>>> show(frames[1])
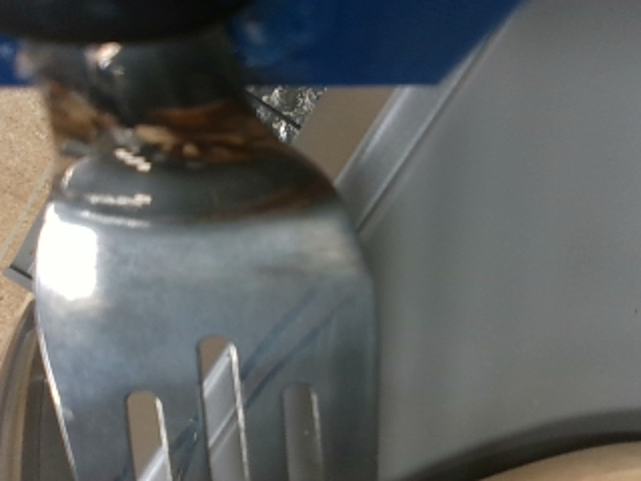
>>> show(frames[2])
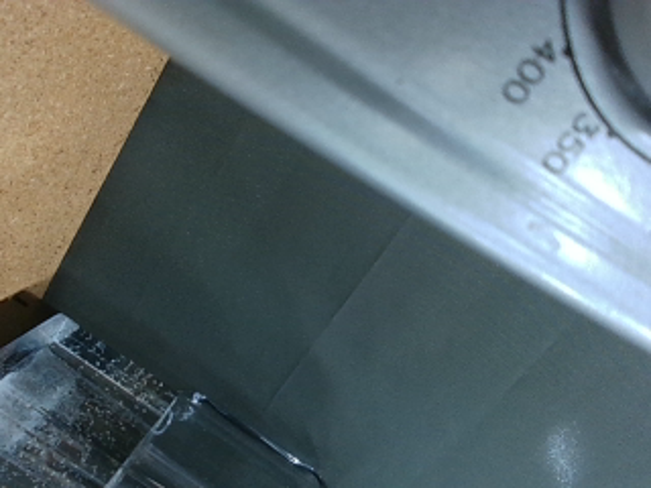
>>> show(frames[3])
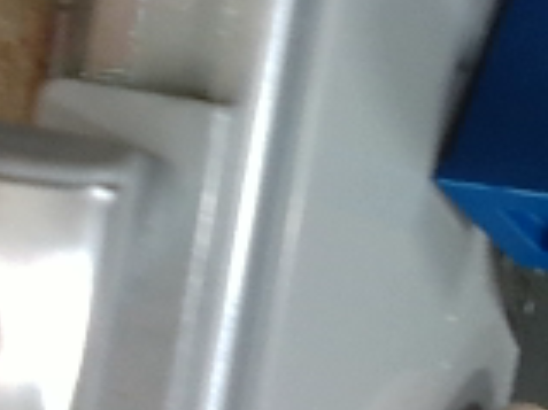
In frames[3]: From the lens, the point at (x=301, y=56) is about one hundred thirty-four millimetres away.
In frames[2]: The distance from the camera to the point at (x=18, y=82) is two hundred eighty-eight millimetres.
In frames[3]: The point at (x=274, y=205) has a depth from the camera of one hundred thirty-nine millimetres.
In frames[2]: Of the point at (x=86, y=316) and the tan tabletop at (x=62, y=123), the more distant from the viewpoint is the point at (x=86, y=316).
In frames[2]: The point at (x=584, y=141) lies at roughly sixty-one millimetres from the camera.
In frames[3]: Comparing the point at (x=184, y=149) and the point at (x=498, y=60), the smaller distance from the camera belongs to the point at (x=184, y=149).
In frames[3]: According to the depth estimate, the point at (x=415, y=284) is one hundred ninety-eight millimetres from the camera.
